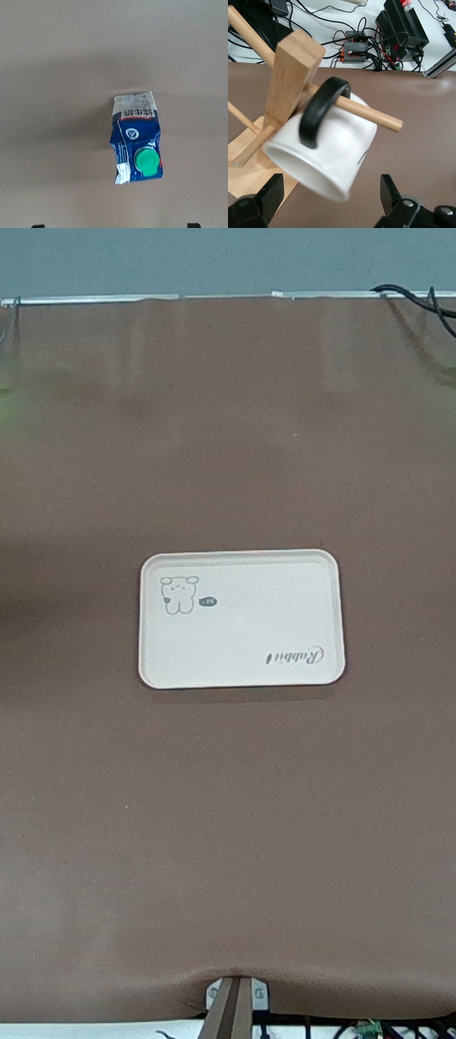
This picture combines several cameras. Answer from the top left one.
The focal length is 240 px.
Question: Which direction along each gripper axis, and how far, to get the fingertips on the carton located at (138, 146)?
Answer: 0.8 in right, 1.4 in up, 5.9 in forward

